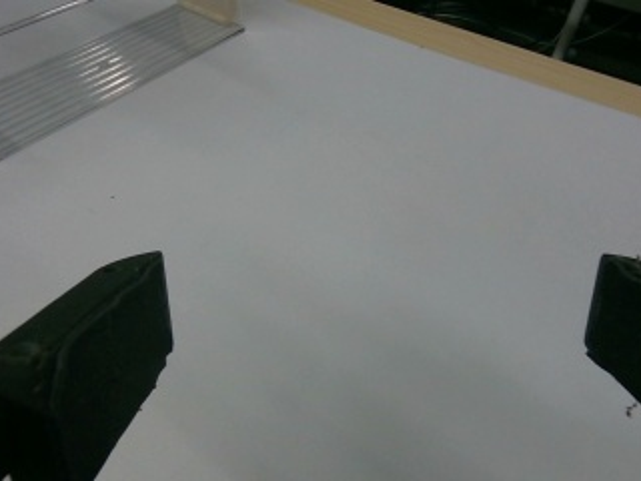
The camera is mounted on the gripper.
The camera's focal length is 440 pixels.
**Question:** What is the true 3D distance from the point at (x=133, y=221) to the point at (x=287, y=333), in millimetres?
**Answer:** Straight line: 123 millimetres.

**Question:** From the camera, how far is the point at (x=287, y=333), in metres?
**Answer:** Estimated at 0.217 metres.

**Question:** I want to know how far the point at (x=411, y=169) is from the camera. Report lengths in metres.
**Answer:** I'd estimate 0.289 metres.

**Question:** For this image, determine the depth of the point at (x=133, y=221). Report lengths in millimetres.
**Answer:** Around 267 millimetres.

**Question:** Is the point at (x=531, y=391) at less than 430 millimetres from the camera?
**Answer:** yep

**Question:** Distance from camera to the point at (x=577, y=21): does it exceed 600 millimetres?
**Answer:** yep

